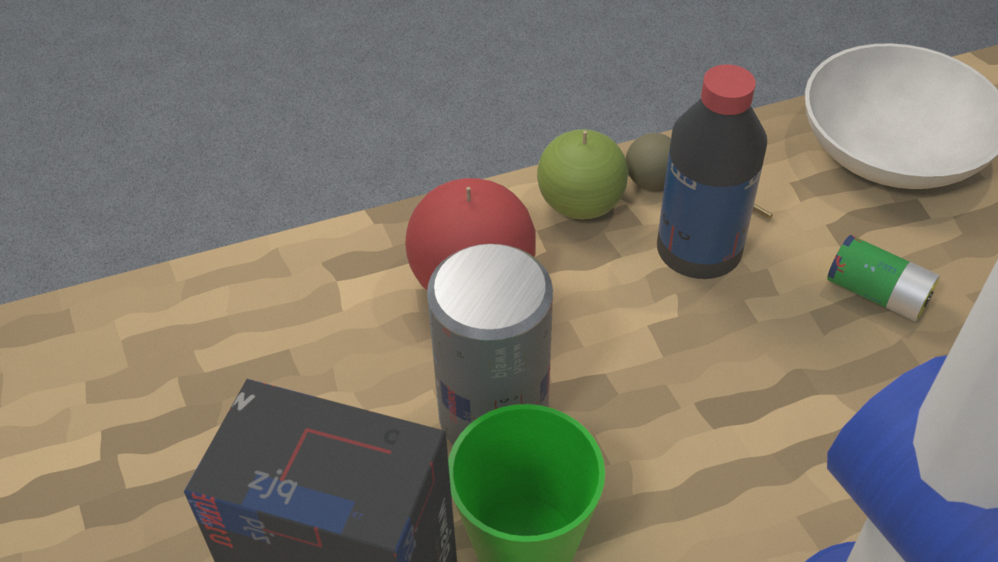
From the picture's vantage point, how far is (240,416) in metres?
0.49

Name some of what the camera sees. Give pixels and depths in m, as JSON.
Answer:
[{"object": "can", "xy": [489, 333], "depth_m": 0.577}, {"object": "cup", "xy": [526, 483], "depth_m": 0.638}]

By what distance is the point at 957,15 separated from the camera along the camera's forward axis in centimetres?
247.7

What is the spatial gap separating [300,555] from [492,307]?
16.6 cm

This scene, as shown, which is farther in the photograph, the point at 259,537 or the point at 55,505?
the point at 55,505

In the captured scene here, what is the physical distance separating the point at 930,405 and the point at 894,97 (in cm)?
48.8

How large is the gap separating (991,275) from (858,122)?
1.608 feet

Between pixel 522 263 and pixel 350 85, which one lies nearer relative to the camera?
pixel 522 263

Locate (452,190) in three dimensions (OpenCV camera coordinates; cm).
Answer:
(-2.9, -5.6, 70.7)

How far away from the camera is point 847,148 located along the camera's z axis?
2.722 feet

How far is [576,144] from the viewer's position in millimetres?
759

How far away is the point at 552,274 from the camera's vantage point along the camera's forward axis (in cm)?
76.1

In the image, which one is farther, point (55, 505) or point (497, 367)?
point (55, 505)

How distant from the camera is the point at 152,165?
2.20m

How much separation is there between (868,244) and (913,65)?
0.20 metres

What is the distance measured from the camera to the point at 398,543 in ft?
1.49

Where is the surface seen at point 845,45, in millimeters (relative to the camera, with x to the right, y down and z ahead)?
(733, -499, 2415)

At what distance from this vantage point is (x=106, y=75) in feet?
7.81
